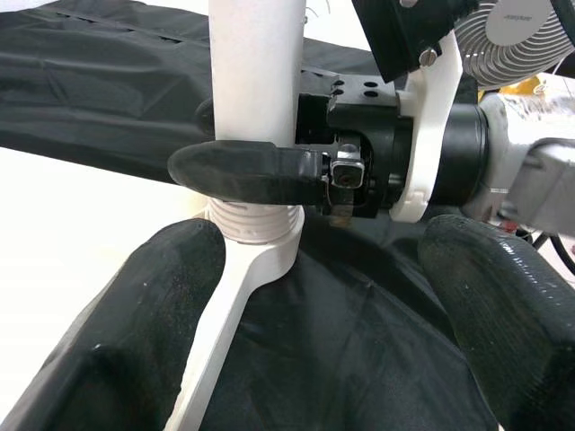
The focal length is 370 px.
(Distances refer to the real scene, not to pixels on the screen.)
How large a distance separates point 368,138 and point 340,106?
0.02 m

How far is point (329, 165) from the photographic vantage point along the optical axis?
134 mm

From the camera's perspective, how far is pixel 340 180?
0.13m

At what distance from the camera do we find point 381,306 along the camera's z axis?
214mm

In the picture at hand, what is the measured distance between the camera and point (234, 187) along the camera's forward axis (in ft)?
0.43

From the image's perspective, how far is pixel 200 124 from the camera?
7.44 inches

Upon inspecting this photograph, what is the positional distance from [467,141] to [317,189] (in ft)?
0.20

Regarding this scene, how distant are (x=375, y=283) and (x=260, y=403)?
9.7 cm

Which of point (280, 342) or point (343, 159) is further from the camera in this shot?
point (280, 342)

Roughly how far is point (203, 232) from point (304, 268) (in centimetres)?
14.7

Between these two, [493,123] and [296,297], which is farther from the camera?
[296,297]

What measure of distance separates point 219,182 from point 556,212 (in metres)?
0.12

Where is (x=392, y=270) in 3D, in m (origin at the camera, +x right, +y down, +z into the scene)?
(0.064, 0.033, 0.231)

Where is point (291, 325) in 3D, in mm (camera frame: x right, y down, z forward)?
(0, 60, 203)

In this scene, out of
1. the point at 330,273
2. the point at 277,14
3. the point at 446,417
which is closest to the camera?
the point at 277,14

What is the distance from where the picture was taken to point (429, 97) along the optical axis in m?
0.12

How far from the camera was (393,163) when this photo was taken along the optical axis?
0.14 meters

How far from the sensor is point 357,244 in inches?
9.53

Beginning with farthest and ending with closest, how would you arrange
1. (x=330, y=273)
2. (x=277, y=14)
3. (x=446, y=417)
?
(x=330, y=273) > (x=446, y=417) > (x=277, y=14)

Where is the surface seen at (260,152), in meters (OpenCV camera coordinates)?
(-0.011, -0.023, 0.130)

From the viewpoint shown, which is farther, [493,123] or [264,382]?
[264,382]

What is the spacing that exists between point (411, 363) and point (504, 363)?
5.40 inches

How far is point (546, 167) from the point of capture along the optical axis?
12.8 cm
